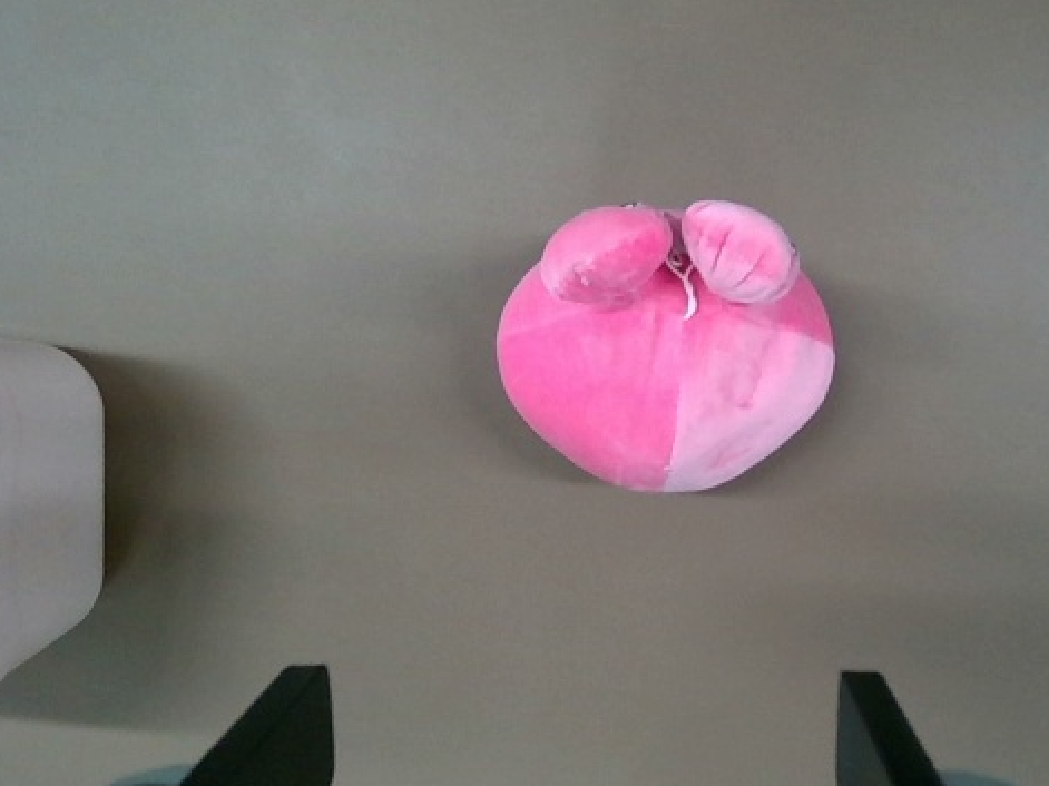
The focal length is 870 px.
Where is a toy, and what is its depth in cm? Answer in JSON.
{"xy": [662, 337], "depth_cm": 40.3}
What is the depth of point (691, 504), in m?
0.561
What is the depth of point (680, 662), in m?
0.573
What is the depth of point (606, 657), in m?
0.574
